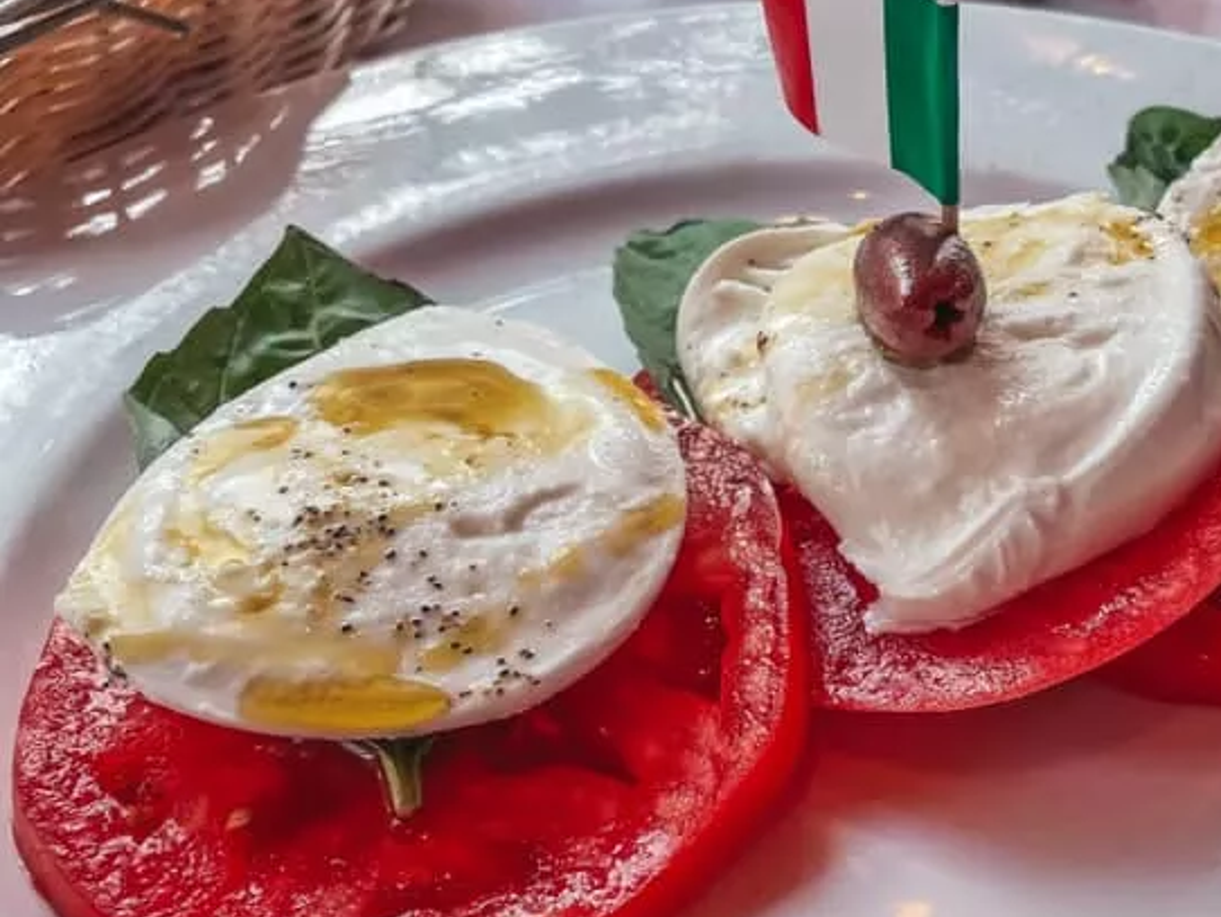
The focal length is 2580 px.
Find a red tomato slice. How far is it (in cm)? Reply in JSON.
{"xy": [487, 818], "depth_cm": 35.2}
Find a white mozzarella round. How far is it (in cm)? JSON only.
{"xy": [393, 535], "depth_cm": 35.6}
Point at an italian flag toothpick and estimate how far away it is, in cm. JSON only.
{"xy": [866, 61], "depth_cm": 37.5}
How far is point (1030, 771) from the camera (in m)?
0.372
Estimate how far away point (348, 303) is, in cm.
41.8
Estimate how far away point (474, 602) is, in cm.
35.1
